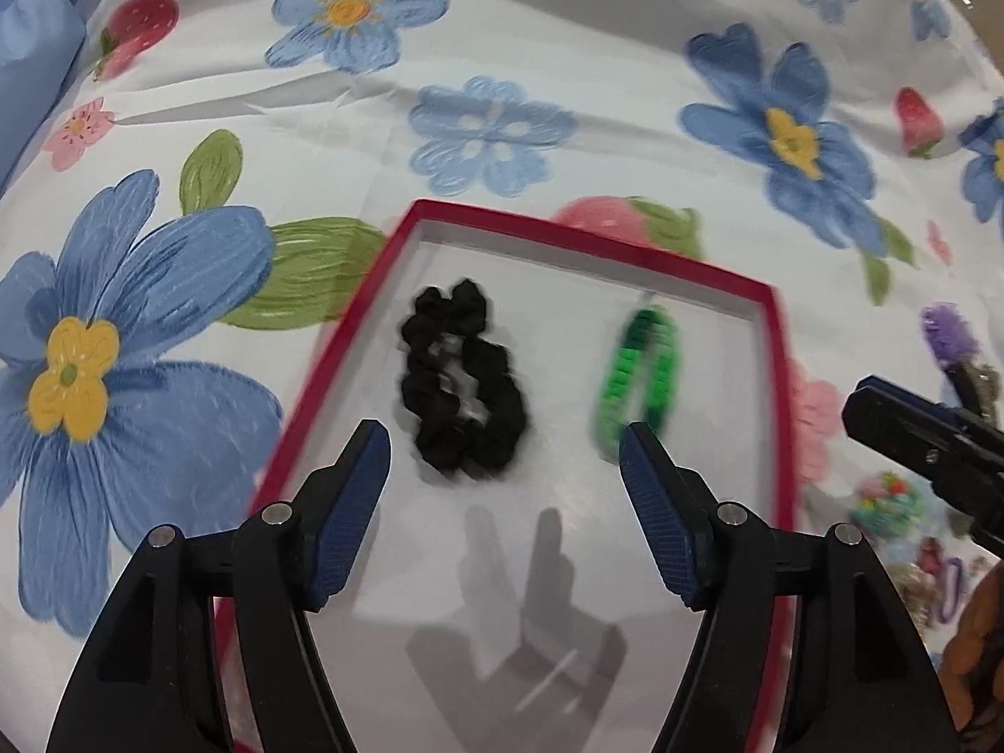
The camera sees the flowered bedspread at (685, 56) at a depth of 322 mm.
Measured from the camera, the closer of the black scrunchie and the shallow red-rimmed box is the black scrunchie.
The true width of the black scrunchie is 47 mm.
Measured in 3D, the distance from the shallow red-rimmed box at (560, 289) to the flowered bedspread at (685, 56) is 284 mm.
